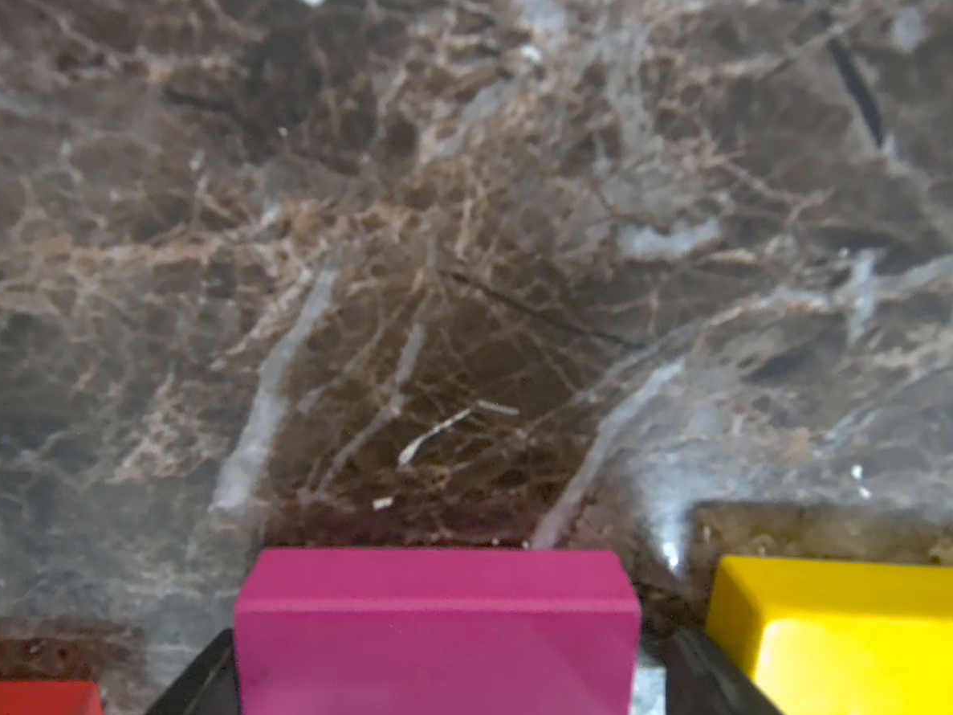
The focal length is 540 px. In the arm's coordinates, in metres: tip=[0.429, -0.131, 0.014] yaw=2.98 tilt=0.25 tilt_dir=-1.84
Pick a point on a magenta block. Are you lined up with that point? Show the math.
Magenta block: pixel (409, 658)
Where the gripper would land: (459, 656)
Gap right in the image ≈ -0.008 m
Gap up in the image ≈ 0.012 m
Image right, in the arm's axes = (cos(yaw), sin(yaw)) = (cos(2.98), sin(2.98)) = (-0.987, 0.161)
Image up, in the arm's axes = (-sin(yaw), cos(yaw)) = (-0.161, -0.987)
Move = gap right · image right + gap up · image up = -0.008 · (-0.987, 0.161) + 0.012 · (-0.161, -0.987) = (0.006, -0.013) m
New position = tip + move = (0.429, -0.131) + (0.006, -0.013) = (0.435, -0.144) m
Length of the move = √(0.006² + (-0.013)²) = 0.014 m
Lined up (within 0.02 m)? 0.014 < 0.02, so yes
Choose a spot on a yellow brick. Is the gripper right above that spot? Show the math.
Yellow brick: pixel (934, 671)
Where the gripper would land: (459, 656)
Gap right in the image ≈ 0.073 m
Gap up in the image ≈ 0.006 m, after correcting for the viewing angle (in raw pixels, the point is below the landing spot)
Image right, in the arm's axes = (cos(yaw), sin(yaw)) = (cos(2.98), sin(2.98)) = (-0.987, 0.161)
Image up, in the arm's axes = (-sin(yaw), cos(yaw)) = (-0.161, -0.987)
Move = gap right · image right + gap up · image up = 0.073 · (-0.987, 0.161) + 0.006 · (-0.161, -0.987) = (-0.073, 0.006) m
New position = tip + move = (0.429, -0.131) + (-0.073, 0.006) = (0.356, -0.125) m
Length of the move = √((-0.073)² + 0.006²) = 0.073 m
Lined up (within 0.02 m)? 0.073 ≥ 0.02, so no
